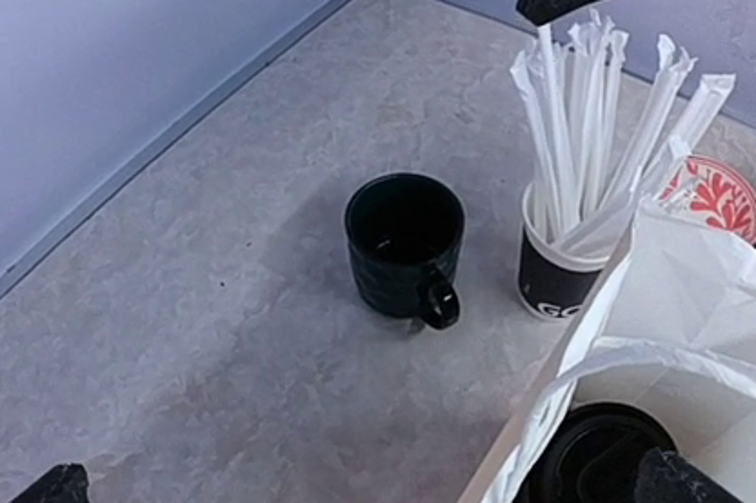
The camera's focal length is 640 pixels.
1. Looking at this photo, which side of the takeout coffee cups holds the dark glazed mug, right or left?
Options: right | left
left
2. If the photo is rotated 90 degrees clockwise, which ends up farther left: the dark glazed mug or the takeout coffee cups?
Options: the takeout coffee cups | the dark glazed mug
the takeout coffee cups
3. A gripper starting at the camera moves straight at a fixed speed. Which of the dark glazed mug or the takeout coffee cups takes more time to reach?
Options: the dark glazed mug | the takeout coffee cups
the dark glazed mug
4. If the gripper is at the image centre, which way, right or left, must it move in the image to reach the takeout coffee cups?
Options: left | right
right
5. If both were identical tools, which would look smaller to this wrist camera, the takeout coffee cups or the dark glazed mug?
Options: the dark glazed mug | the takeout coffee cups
the dark glazed mug
